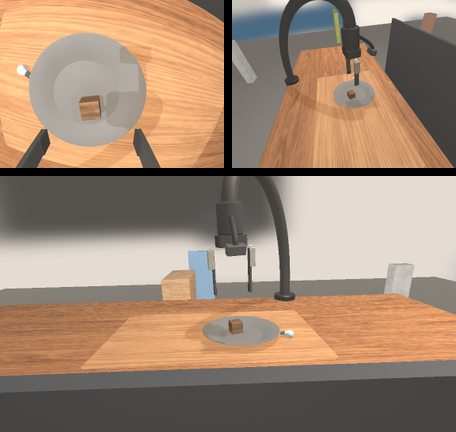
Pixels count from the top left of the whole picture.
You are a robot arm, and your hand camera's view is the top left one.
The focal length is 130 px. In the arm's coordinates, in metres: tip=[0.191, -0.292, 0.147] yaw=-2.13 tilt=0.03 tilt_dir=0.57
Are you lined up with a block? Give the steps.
Block: pixel (90, 107)
Where the gripper would land: (94, 106)
Offset right in the image ≈ -0.007 m
Offset up in the image ≈ -0.002 m
Image right, in the arm's axes = (cos(yaw), sin(yaw)) = (cos(-2.13), sin(-2.13)) = (-0.531, -0.848)
Image up, in the arm's axes = (-sin(yaw), cos(yaw)) = (0.848, -0.531)
Move = offset right × image right + offset up × image up = -0.007 × (-0.531, -0.848) + (-0.002) × (0.848, -0.531) = (0.002, 0.007) m
Goal = tip + move = (0.191, -0.292) + (0.002, 0.007) = (0.193, -0.285) m
Distance to move = √(0.002² + 0.007²) = 0.007 m
Lined up (within 0.02 m)? 0.007 < 0.02, so yes
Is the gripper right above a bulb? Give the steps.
Bulb: pixel (23, 71)
Where the gripper would land: (94, 106)
Offset right in the image ≈ -0.136 m
Offset up in the image ≈ 0.061 m
Image right, in the arm's axes = (cos(yaw), sin(yaw)) = (cos(-2.13), sin(-2.13)) = (-0.531, -0.848)
Image up, in the arm's axes = (-sin(yaw), cos(yaw)) = (0.848, -0.531)
Move = offset right × image right + offset up × image up = -0.136 × (-0.531, -0.848) + 0.061 × (0.848, -0.531) = (0.124, 0.083) m
Goal = tip + move = (0.191, -0.292) + (0.124, 0.083) = (0.315, -0.209) m
Distance to move = √(0.124² + 0.083²) = 0.149 m
Lined up (within 0.02 m)? 0.149 ≥ 0.02, so no
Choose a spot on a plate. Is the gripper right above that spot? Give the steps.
Plate: pixel (87, 76)
Where the gripper would land: (94, 106)
Offset right in the image ≈ -0.014 m
Offset up in the image ≈ 0.045 m
Image right, in the arm's axes = (cos(yaw), sin(yaw)) = (cos(-2.13), sin(-2.13)) = (-0.531, -0.848)
Image up, in the arm's axes = (-sin(yaw), cos(yaw)) = (0.848, -0.531)
Move = offset right × image right + offset up × image up = -0.014 × (-0.531, -0.848) + 0.045 × (0.848, -0.531) = (0.046, -0.012) m
Goal = tip + move = (0.191, -0.292) + (0.046, -0.012) = (0.237, -0.304) m
Distance to move = √(0.046² + (-0.012)²) = 0.048 m
Lined up (within 0.02 m)? 0.048 ≥ 0.02, so no
